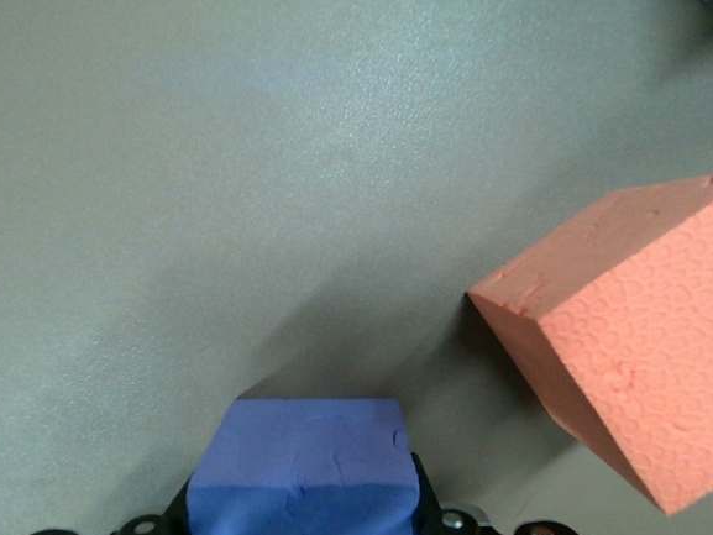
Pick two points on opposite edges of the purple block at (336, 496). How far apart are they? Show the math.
Actual size ≈ 5.8 cm
Edge pixels: (187, 496), (418, 496)
Size in the image = 418 − 187 = 231 px
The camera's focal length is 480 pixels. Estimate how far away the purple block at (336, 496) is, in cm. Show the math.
Distance from the camera = focal length × actual size ÷ size in the image = 480 × 5.8 ÷ 231 = 12.1 cm
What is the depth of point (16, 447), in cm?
17.6
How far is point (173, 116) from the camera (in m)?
0.158
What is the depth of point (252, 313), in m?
0.168
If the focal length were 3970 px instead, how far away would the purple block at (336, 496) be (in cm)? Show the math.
Distance from the camera = focal length × actual size ÷ size in the image = 3970 × 5.8 ÷ 231 = 99.7 cm
